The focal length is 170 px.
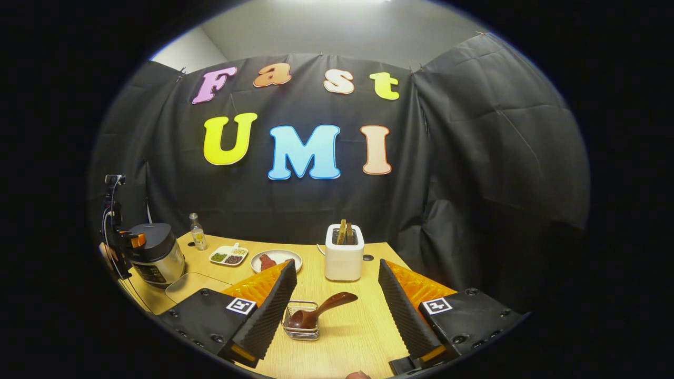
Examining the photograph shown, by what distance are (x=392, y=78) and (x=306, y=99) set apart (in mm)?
654

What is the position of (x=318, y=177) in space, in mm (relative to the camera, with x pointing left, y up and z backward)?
(97, 88, -816)

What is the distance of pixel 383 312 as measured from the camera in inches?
12.74

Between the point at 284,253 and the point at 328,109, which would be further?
the point at 328,109

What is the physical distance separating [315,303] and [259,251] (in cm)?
42.1

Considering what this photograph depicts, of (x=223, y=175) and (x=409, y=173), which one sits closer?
(x=223, y=175)

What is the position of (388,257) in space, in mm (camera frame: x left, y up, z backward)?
(-212, -310, -638)

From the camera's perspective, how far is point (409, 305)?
6.7 centimetres

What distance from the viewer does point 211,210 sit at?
2.425 ft

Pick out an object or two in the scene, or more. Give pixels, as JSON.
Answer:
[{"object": "counter", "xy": [358, 331]}]

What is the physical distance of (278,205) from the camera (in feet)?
2.634

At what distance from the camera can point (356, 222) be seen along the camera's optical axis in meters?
0.874

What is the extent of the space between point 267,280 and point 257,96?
1.010 metres

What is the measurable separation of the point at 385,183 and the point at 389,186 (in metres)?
0.033

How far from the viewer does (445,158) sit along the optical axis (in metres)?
0.779

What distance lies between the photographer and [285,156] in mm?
778

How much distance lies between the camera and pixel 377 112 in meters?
0.860

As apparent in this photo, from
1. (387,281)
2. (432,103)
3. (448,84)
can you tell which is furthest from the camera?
(432,103)
